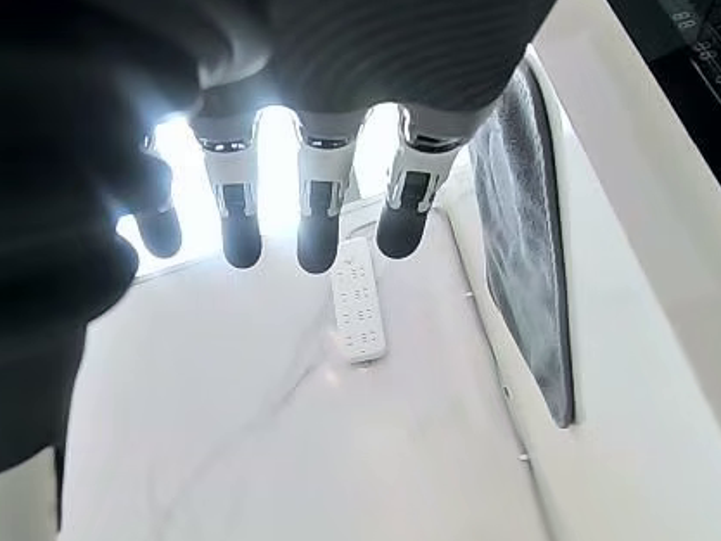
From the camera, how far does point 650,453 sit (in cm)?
27.9

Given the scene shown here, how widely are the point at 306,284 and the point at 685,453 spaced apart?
2.367 feet

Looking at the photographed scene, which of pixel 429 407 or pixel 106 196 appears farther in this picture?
pixel 429 407

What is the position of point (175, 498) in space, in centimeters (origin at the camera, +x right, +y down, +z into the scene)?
(-29.1, 36.2, 80.3)

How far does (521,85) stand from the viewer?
36.9cm

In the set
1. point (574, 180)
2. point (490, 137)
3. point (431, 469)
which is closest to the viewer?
point (574, 180)

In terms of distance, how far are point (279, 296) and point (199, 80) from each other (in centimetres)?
87.2

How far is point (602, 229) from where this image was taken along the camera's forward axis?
29.7 cm

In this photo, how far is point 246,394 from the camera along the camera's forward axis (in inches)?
34.06

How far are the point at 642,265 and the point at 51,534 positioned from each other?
27.9cm

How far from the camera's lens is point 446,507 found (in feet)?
2.454

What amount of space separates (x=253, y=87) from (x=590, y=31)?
308 millimetres

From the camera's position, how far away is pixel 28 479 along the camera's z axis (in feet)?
0.195

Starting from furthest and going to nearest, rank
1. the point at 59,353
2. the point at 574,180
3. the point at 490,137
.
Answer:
the point at 490,137
the point at 574,180
the point at 59,353

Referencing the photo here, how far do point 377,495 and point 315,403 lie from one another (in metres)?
0.164

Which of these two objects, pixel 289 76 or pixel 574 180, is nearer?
pixel 289 76

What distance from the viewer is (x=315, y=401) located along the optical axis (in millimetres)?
839

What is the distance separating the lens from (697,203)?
29.1cm

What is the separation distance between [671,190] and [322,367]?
0.633 m

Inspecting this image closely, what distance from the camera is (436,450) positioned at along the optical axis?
78.1cm

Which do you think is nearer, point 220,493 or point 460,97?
point 460,97

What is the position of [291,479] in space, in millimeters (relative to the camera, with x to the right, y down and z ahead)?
(-102, 316, 792)

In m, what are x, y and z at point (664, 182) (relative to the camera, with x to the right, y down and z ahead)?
(0.143, -0.040, 0.299)
